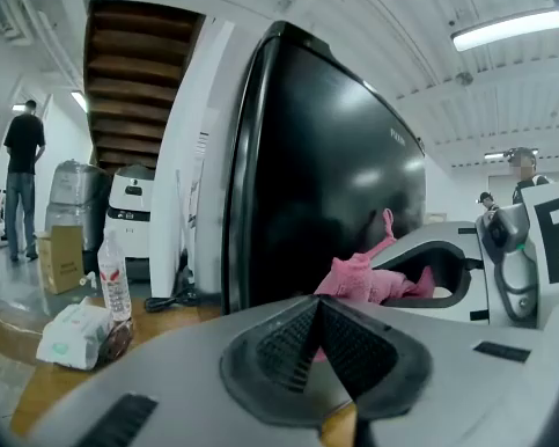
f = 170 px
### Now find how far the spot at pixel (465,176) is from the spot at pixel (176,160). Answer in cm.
632.6 cm.

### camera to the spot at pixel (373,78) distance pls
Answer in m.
1.521 m.

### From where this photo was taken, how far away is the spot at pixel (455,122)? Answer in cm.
177.7 cm.

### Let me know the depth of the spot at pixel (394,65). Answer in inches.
50.5 in.

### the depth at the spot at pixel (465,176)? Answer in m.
3.129 m.

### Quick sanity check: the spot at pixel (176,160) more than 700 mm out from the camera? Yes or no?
Yes.

